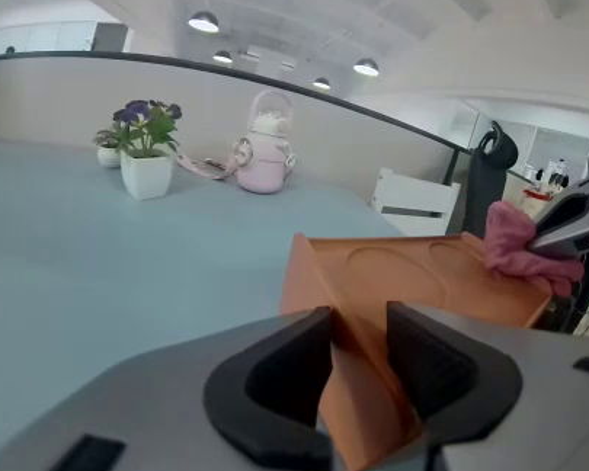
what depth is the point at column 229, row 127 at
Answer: 54.6 cm
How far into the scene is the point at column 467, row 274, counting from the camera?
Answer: 16.4 cm
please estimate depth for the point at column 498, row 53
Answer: 156.1 cm
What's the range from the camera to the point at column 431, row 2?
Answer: 178.7 cm
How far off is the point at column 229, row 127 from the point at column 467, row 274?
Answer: 60.5 cm
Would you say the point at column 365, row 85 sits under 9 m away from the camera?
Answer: yes
